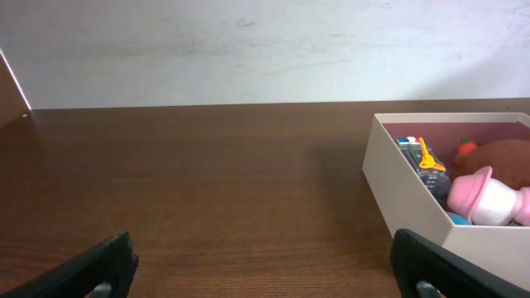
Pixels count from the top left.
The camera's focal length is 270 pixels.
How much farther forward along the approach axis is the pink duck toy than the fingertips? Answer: ~131 millimetres
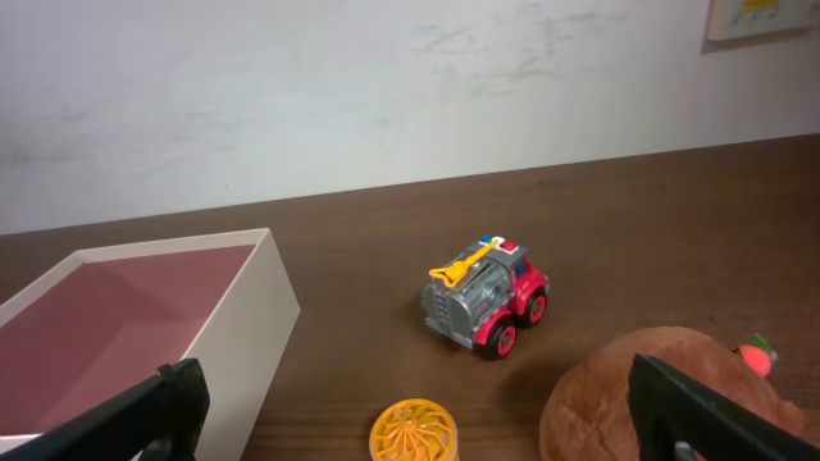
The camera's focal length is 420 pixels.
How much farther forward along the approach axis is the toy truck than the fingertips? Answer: ~171 millimetres
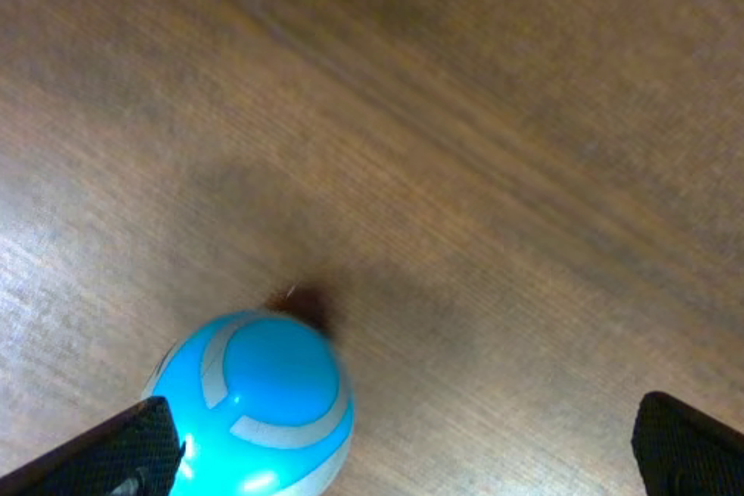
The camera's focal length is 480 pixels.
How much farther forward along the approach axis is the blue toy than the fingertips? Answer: ~22 millimetres
